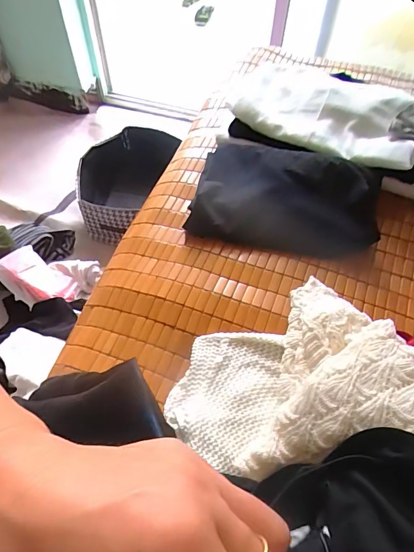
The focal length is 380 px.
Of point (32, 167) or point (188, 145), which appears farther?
point (32, 167)

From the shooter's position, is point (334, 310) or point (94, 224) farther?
point (94, 224)

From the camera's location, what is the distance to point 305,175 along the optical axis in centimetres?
63.2

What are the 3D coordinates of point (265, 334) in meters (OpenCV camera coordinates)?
(0.083, 0.085, 0.544)

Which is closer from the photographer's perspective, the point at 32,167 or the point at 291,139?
the point at 291,139

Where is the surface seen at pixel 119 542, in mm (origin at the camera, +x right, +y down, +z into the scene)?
(-25, 77, 102)

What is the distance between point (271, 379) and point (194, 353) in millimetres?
113

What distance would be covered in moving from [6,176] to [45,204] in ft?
0.756

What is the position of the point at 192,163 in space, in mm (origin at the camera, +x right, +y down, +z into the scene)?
(-30, -222, 772)

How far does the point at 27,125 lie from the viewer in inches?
63.06

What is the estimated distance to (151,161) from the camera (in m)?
1.403

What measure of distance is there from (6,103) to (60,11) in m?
0.670

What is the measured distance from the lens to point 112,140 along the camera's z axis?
131.7 cm

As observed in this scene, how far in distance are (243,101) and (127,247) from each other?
354mm

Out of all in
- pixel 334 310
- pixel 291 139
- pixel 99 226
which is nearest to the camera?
pixel 334 310

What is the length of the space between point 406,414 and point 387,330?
0.107 m

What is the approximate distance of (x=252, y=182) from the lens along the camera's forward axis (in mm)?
660

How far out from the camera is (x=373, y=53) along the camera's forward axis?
111.9 centimetres

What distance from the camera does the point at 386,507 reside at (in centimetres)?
33.9

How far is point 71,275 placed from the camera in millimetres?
1102

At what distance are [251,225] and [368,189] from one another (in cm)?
18.7

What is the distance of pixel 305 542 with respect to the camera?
13.82 inches

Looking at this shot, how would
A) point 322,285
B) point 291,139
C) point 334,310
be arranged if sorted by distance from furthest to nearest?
point 291,139
point 322,285
point 334,310
